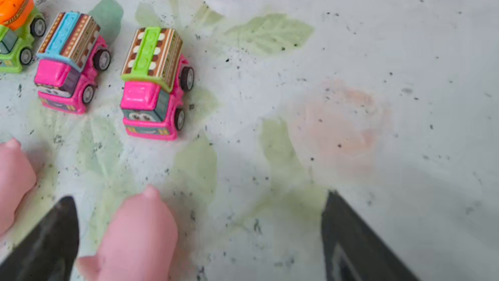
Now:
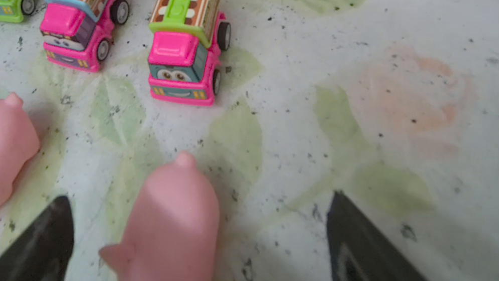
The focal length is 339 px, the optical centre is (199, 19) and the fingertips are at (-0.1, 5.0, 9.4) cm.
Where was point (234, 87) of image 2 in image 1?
[196, 122]
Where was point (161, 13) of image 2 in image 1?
[129, 66]
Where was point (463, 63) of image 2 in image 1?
[382, 93]
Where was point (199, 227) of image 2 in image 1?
[156, 244]
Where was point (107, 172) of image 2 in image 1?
[91, 199]
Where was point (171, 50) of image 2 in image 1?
[137, 96]
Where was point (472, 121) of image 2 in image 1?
[385, 144]
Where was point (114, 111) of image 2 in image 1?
[97, 147]
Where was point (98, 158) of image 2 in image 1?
[84, 188]
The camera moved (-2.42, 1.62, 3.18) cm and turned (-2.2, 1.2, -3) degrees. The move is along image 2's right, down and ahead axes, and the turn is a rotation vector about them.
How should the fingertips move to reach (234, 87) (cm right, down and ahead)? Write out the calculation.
Match in image 1: (196, 122)
Lens distortion: small
With the camera's turn undone = (196, 122) rotated by (2.2, -1.2, 3) degrees = (184, 108)
Parallax in x = 184 - 234 = -50 px
Pixels from centre = 184 - 199 = -15 px
Depth = (focal length · move right - pixels from centre · move ahead) / parallax = (339 · (-2.42) - (-15) · 3.18) / (-50) = (-820.38 - (-47.7)) / (-50) = -772.68 / (-50) = 15.5 cm
Right of the camera ≈ 1.6 cm
Down from the camera ≈ 2.9 cm
Offset = (right, down, depth) - fingertips = (1.6, 2.9, 15.5) - (-0.1, 5.0, 9.4) = (1.7, -2.1, 6.1) cm
Between the fingers? no
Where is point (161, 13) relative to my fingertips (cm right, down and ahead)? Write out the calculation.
Match in image 1: (129, 66)
Lens distortion: small
With the camera's turn undone = (129, 66) rotated by (2.2, -1.2, 3) degrees = (120, 49)
Parallax in x = 120 - 161 = -41 px
Pixels from centre = 120 - 199 = -79 px
Depth = (focal length · move right - pixels from centre · move ahead) / parallax = (339 · (-2.42) - (-79) · 3.18) / (-41) = (-820.38 - (-251.22)) / (-41) = -569.16 / (-41) = 13.9 cm
Right of the camera = (x - centre x) · depth / focal length = (161 - 199) · 13.9 / 339 = -1.6 cm
Down from the camera = (y - centre y) · depth / focal length = (13 - 19) · 13.9 / 339 = -0.2 cm
Offset = (right, down, depth) - fingertips = (-1.6, -0.2, 13.9) - (-0.1, 5.0, 9.4) = (-1.5, -5.2, 4.5) cm
Between the fingers? no
